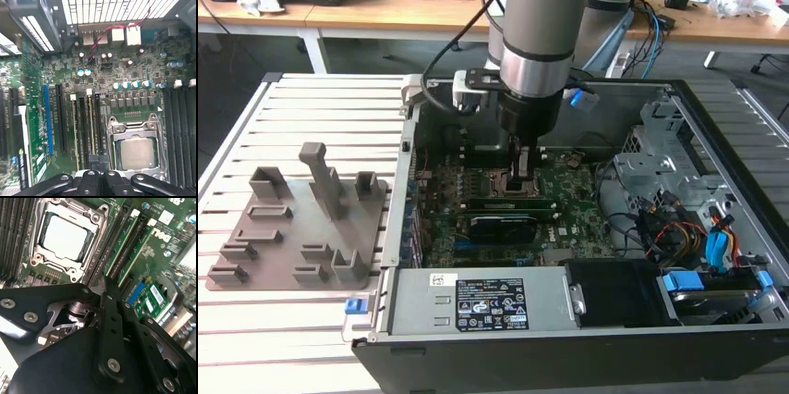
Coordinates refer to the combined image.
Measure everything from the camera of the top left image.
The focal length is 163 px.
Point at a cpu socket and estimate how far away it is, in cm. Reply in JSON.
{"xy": [136, 144], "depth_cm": 21.3}
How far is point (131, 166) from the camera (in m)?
0.21
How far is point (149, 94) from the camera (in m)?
0.22
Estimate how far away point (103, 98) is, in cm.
22.0
